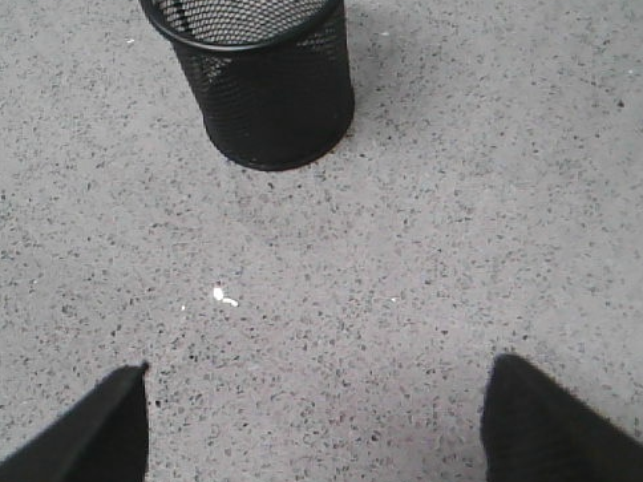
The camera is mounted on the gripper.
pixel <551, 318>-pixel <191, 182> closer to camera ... Pixel <551, 318>.
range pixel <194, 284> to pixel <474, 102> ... 7 inches.
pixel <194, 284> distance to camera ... 12 inches.
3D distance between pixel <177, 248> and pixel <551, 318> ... 7 inches.
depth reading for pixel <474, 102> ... 13 inches.
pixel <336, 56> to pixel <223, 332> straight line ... 5 inches.
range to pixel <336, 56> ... 11 inches.
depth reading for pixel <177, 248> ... 13 inches.
